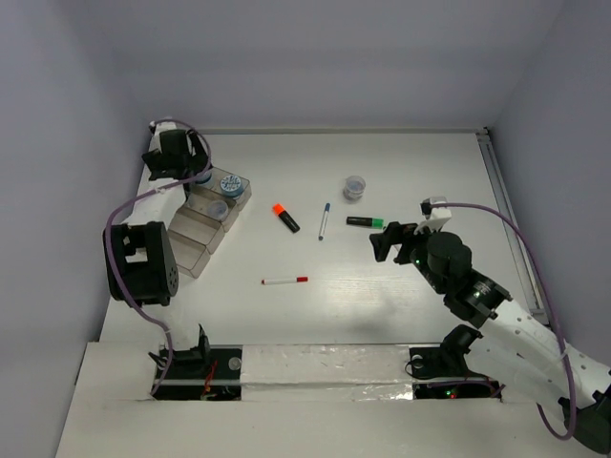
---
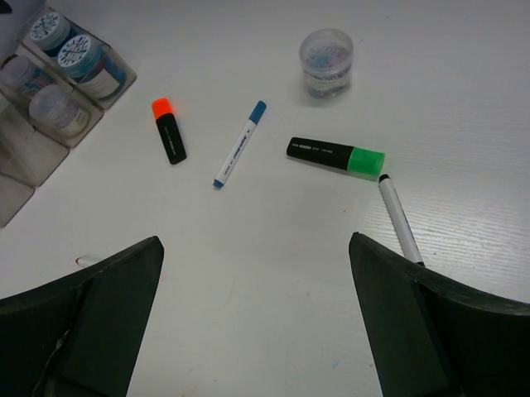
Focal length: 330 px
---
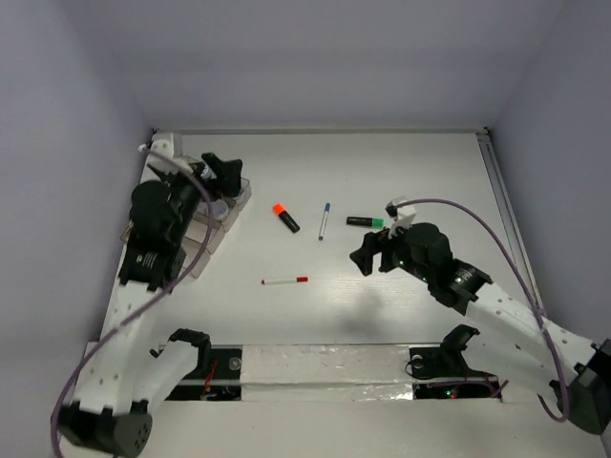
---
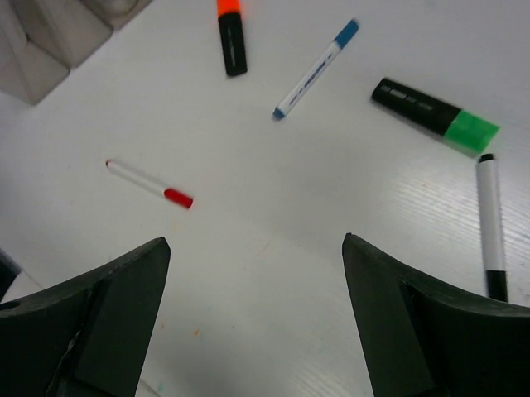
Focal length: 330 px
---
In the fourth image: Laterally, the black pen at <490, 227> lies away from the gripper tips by 177 mm to the right.
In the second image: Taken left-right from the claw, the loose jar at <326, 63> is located 72 mm to the right.
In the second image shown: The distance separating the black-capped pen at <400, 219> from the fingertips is 210 mm.
